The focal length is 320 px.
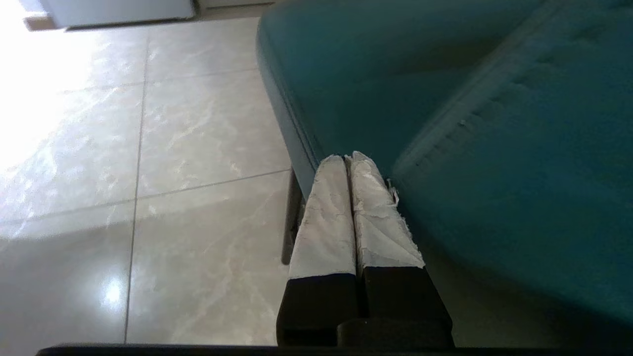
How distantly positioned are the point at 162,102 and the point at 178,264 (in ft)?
2.22

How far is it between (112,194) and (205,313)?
46.0cm

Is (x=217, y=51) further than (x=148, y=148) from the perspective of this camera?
Yes

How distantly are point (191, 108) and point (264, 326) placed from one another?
2.694 feet

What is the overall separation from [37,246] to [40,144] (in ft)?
1.32

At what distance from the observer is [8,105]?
1110 millimetres

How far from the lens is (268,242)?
82.6cm

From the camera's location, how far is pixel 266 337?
2.226 ft

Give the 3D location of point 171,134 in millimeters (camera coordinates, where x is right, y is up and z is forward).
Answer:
(-487, 160, 1067)

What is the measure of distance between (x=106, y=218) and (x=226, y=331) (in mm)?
456

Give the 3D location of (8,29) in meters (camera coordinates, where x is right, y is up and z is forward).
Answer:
(-1.403, 0.692, 1.443)

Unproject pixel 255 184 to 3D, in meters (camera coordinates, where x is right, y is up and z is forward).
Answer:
(-0.185, -0.005, 0.949)

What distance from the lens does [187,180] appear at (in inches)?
37.11

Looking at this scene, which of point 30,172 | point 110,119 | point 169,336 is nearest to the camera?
point 169,336

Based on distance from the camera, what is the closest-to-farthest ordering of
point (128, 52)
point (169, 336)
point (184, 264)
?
point (169, 336), point (184, 264), point (128, 52)

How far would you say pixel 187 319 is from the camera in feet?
2.27

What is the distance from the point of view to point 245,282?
0.76 meters

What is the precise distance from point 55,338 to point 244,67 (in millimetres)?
1091

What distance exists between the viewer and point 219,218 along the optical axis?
34.05 inches

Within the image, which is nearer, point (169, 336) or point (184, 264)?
point (169, 336)

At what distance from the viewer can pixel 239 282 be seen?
0.75 m

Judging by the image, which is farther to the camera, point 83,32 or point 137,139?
point 83,32

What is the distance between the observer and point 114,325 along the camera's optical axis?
0.68 meters
